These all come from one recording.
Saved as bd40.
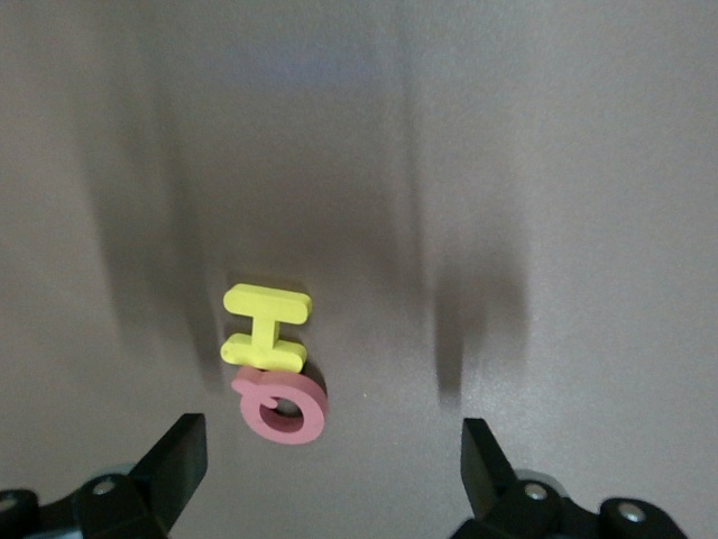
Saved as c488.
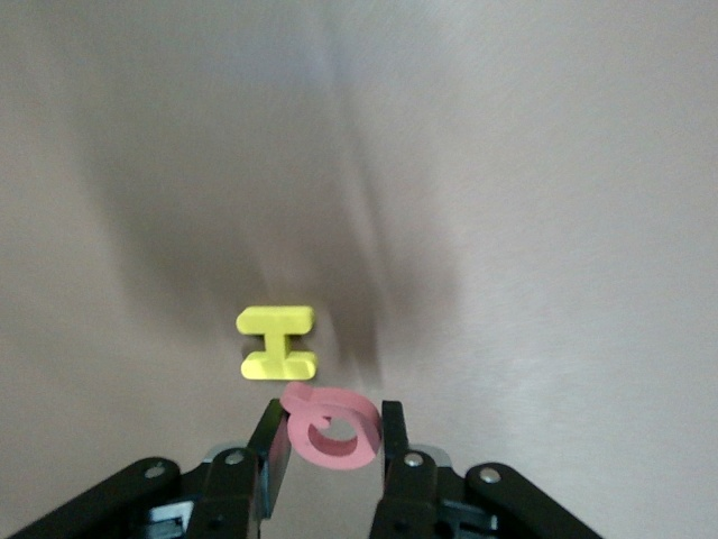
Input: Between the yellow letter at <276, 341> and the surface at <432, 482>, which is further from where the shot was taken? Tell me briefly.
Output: Farther: the yellow letter at <276, 341>
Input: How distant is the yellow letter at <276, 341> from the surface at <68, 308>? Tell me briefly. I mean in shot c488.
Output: Around 0.097 m.
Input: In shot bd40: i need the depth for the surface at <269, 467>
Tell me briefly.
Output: It's roughly 0.181 m from the lens.
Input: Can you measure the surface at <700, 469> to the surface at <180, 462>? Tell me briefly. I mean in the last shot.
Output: roughly 0.226 m
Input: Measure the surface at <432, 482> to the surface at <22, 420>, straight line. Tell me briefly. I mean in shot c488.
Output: approx 0.204 m
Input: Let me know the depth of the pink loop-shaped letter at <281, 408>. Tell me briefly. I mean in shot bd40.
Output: 0.169 m, roughly.
